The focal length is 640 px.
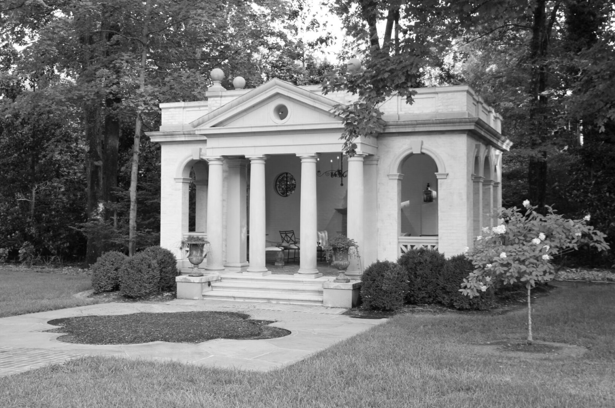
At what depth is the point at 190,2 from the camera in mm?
22109

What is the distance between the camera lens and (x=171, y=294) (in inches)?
656

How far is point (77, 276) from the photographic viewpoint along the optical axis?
74.6 feet

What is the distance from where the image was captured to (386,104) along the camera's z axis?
16406 mm

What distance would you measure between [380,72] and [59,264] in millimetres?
21384

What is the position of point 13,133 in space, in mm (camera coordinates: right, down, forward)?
(-13464, -3208, 29141)

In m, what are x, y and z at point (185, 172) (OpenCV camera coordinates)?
(-3.57, -0.93, 18.52)

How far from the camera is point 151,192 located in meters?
25.5

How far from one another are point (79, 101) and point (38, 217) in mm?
8977

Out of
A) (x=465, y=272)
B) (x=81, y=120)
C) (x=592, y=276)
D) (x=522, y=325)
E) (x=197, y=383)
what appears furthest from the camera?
(x=81, y=120)

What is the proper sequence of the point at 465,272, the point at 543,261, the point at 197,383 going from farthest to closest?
the point at 465,272 > the point at 543,261 > the point at 197,383

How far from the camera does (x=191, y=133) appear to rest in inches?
707

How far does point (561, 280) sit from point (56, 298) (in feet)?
51.0

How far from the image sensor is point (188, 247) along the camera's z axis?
1733cm

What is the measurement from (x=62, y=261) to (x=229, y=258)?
1480 cm

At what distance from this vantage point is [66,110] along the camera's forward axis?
23516 millimetres

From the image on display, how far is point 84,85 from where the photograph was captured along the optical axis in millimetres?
21406

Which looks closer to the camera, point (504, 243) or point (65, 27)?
point (504, 243)

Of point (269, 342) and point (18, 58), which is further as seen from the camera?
point (18, 58)

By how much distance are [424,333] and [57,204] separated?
23.1 metres

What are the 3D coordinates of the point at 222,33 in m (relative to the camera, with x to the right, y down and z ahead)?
(-3.02, -6.08, 22.70)

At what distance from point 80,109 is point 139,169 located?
416cm

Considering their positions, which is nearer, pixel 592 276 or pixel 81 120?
pixel 592 276
